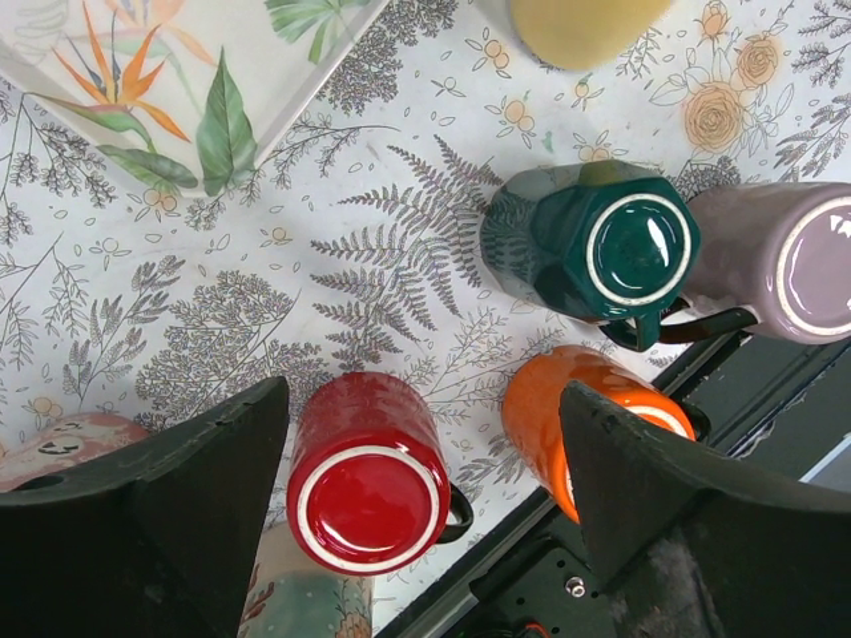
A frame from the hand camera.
Drawing a vertical line through the green mug seen at [595, 242], how many of the red mug seen at [374, 497] and the green mug seen at [595, 242] lie strictly to its left in the picture: one or none? -> one
Sweeping a ruler's edge bottom-to-top across the picture, which object does it meet first, the orange mug seen at [533, 395] or the red mug seen at [374, 497]? -> the red mug
Suppose the orange mug seen at [533, 395] and the red mug seen at [374, 497] swapped spots. In the image, which side of the orange mug seen at [533, 395] would the red mug seen at [374, 497] then be on: right or left? -> right
In image terms, which way, right or left, should the gripper shift to go from the mauve mug seen at [769, 275] over to the green mug seen at [595, 242]? -> left
If the orange mug seen at [533, 395] were knocked directly away from the mauve mug seen at [769, 275], would it slide toward the left or right edge of the picture? -> left
